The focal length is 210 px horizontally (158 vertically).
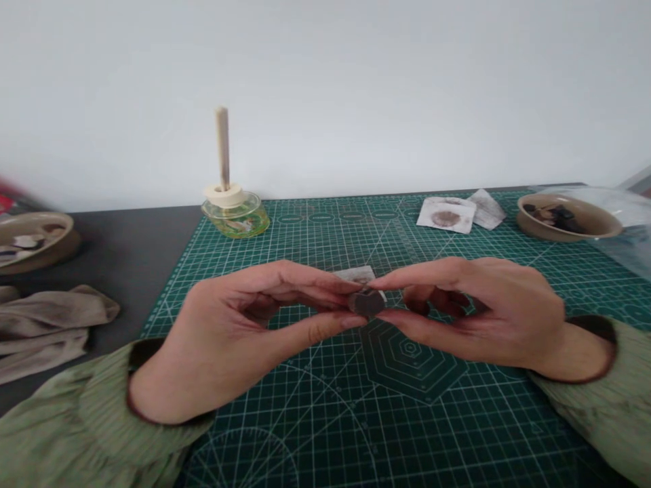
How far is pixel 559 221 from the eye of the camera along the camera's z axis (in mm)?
277

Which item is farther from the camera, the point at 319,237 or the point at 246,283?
the point at 319,237

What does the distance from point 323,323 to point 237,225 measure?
8.03 inches

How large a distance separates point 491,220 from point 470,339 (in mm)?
261

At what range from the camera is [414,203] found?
0.345 metres

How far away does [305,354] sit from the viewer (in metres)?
0.189

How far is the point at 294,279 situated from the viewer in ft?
0.419

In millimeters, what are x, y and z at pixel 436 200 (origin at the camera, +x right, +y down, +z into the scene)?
(175, -92, 321)

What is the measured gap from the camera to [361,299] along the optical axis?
0.122m

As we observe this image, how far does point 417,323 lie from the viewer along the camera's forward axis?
0.118 meters

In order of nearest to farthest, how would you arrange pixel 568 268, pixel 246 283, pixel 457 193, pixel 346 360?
1. pixel 246 283
2. pixel 346 360
3. pixel 568 268
4. pixel 457 193

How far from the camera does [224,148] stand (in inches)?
7.83

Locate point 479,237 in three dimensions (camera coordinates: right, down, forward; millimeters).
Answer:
(218, -13, 283)

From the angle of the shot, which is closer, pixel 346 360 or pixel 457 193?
pixel 346 360

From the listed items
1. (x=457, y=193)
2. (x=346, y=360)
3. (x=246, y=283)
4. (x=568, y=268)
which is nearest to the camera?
(x=246, y=283)

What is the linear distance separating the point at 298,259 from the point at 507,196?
15.48 inches

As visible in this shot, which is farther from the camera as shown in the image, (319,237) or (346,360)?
(319,237)

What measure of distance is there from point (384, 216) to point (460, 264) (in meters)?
0.234

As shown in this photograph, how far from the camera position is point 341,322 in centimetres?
12.6

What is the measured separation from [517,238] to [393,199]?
19.4 centimetres

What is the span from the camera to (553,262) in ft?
0.796

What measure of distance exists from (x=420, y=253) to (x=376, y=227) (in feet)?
0.264

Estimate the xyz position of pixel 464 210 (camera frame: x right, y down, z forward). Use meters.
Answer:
(0.205, -0.065, 0.297)
